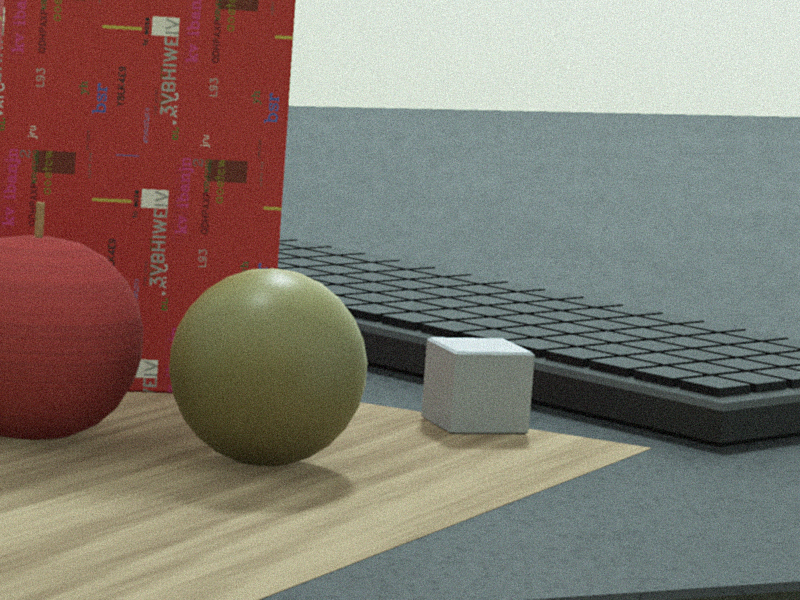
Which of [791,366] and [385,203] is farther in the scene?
[385,203]

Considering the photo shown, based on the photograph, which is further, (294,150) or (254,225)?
(294,150)

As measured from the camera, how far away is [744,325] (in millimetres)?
1297

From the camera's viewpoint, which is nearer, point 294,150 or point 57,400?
point 57,400

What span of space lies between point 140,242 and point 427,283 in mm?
208

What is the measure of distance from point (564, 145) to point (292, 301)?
3.499 ft

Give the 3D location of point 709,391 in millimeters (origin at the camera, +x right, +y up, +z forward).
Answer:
(98, -29, 1043)

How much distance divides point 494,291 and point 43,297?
1.037 feet

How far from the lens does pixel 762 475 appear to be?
3.254 feet

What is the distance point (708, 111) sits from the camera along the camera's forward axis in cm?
396.9

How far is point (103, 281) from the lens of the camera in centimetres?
94.7

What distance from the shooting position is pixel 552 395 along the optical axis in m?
1.077

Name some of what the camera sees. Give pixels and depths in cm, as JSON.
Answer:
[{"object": "ball", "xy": [268, 367], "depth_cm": 91.9}]

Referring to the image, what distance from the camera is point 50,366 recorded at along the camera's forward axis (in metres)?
0.933

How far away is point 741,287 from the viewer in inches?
55.41

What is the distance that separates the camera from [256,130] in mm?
1046

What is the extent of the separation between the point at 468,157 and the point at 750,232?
29.6cm

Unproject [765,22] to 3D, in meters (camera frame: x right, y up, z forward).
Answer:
(0.436, 0.331, 3.937)
